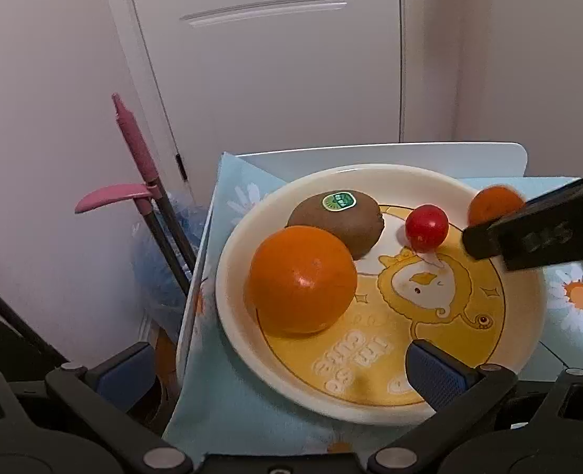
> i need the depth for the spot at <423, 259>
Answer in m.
It's about 0.260 m away.
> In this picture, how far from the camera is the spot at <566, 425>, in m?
Depth: 0.059 m.
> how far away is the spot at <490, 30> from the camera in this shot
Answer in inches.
The depth is 31.8 in.
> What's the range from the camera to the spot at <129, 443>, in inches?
Somewhere near 2.4 in.
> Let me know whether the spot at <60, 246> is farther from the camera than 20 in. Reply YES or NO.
YES
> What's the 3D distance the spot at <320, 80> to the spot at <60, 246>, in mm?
Roughly 853 mm.
